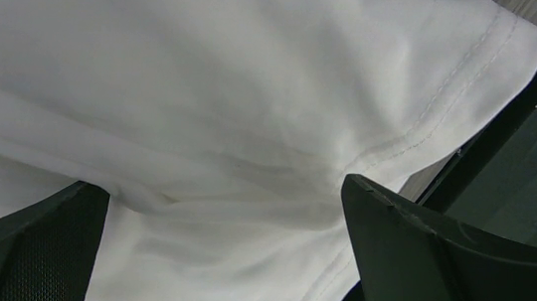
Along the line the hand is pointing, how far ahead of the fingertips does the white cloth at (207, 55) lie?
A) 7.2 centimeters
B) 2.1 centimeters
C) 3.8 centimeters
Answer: B
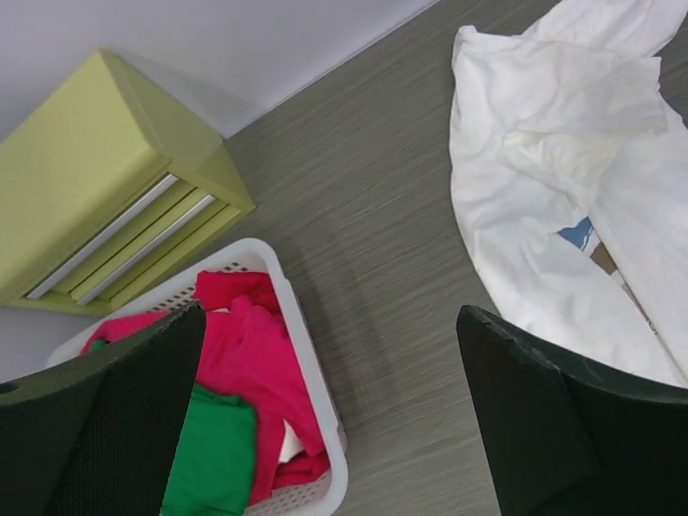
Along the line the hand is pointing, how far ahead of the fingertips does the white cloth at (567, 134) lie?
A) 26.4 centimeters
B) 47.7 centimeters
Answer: A
